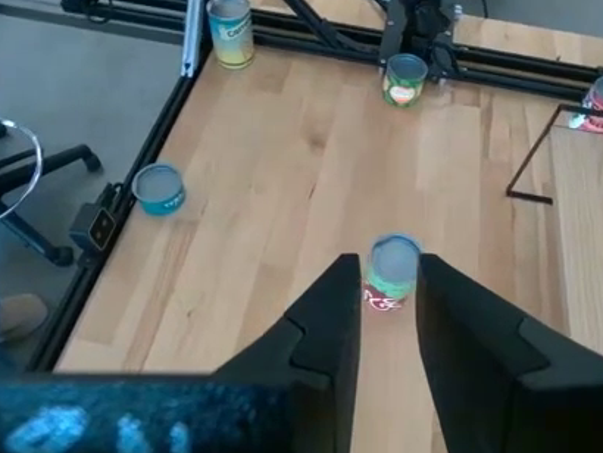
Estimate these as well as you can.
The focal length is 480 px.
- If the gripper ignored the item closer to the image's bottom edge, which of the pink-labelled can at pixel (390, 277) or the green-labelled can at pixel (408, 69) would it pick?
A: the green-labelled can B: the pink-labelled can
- A
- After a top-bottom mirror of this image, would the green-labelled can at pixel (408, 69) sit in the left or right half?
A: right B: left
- A
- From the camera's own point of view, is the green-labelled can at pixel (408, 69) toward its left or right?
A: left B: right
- B
